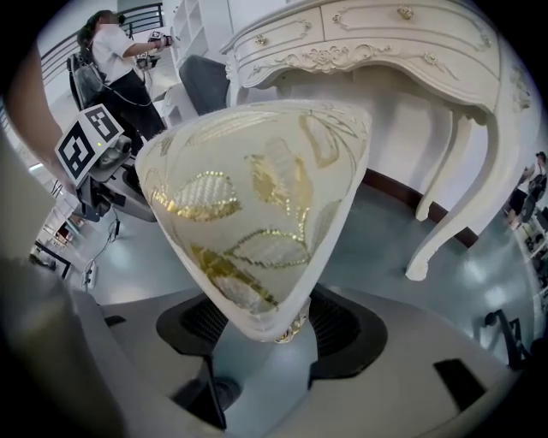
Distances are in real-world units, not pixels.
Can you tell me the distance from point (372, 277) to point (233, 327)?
0.48 m

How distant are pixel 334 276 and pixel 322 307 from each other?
0.40 metres

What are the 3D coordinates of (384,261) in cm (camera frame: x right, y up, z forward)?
(43.2, -15.9, 38.3)

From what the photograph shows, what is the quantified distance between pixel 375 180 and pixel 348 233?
41.8 centimetres

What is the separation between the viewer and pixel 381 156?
20.68 inches

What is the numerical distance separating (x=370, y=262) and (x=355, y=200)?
33.5cm

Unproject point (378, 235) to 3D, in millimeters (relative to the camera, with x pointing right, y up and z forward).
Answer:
(461, -69, 456)

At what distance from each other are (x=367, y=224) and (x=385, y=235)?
0.308 feet

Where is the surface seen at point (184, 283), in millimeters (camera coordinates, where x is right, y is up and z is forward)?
(-334, -248, 413)

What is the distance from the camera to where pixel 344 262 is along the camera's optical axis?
1.362 feet

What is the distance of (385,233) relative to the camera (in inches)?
17.83

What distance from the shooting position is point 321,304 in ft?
0.22

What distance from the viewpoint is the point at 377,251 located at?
41.3cm

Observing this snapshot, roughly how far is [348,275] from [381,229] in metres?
0.28

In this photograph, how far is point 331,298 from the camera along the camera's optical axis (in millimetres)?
62

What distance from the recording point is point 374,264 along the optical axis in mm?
385

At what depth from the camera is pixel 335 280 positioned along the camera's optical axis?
380mm

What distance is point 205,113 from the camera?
64.9cm
